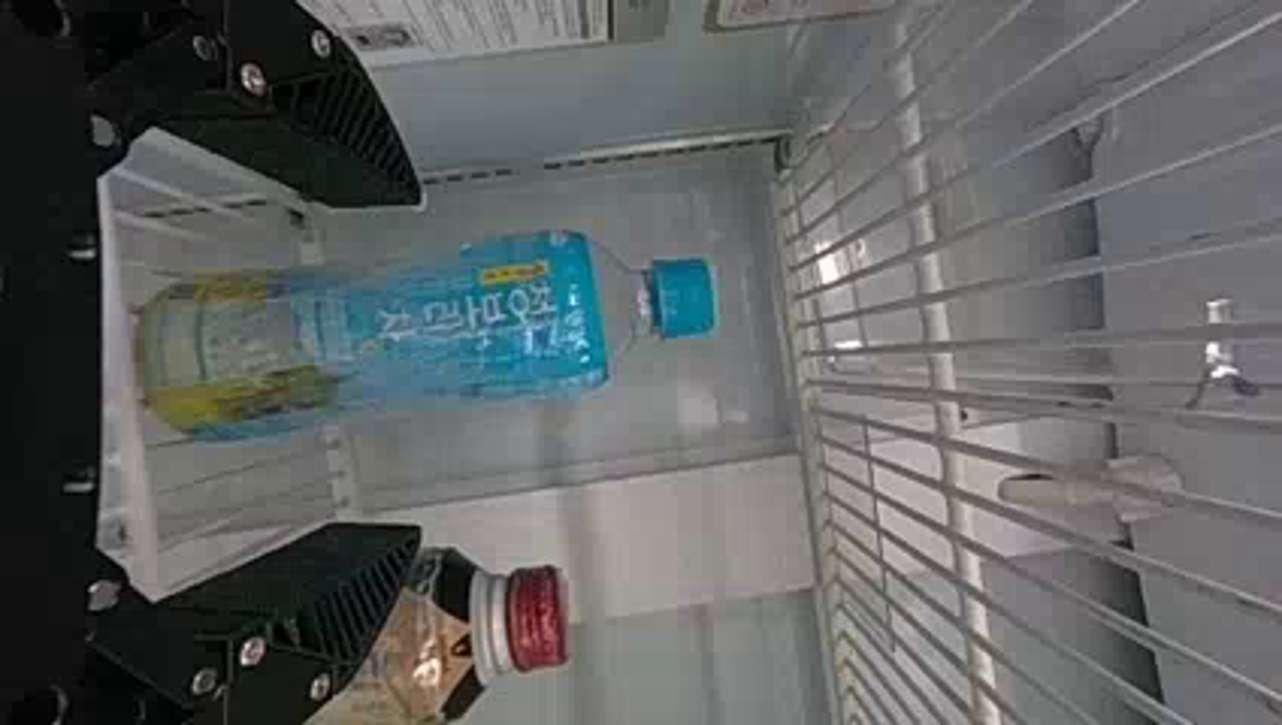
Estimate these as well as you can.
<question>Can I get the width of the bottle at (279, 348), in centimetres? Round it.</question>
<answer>about 5 cm</answer>
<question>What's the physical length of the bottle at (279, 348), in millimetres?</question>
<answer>about 200 mm</answer>
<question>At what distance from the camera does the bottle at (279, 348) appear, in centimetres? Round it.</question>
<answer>about 23 cm</answer>
